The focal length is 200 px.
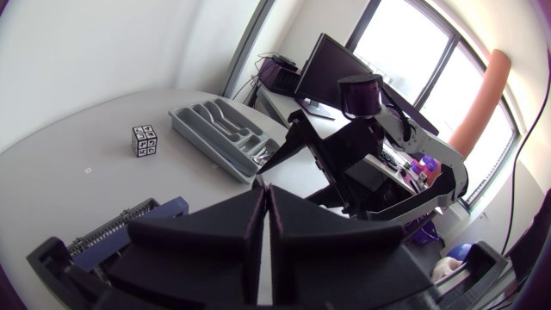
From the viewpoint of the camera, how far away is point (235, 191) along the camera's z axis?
53.3 cm

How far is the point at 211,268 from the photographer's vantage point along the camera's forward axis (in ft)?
0.117

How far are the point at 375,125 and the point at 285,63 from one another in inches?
47.64

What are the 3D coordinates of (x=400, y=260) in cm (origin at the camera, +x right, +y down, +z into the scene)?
(3.3, 2.9, 3.3)

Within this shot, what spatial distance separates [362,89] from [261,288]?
428 mm

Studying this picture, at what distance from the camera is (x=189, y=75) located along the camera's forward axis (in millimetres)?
997

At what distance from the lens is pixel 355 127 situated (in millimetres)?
202

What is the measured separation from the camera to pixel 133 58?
572 mm

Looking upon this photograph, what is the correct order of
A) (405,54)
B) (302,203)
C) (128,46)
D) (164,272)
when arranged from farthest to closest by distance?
1. (405,54)
2. (128,46)
3. (302,203)
4. (164,272)

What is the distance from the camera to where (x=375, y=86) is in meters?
0.260

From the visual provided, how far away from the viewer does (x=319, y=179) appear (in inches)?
30.35

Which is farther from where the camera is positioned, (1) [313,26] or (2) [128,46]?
(1) [313,26]

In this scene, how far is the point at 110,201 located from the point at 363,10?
245.4cm

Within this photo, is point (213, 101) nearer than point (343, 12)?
Yes

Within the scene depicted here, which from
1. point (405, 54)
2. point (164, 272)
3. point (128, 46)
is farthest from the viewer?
point (405, 54)

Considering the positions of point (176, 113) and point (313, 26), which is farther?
point (313, 26)

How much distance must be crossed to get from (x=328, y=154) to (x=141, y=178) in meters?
0.438

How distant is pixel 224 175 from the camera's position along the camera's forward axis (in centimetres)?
56.2

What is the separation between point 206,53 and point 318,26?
144.0cm

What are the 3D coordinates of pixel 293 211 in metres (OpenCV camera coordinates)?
(0.009, 0.024, 0.061)

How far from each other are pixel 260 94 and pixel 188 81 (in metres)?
0.601

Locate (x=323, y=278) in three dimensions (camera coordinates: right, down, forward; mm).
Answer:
(12, 29, 33)

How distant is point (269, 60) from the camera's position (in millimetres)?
1377
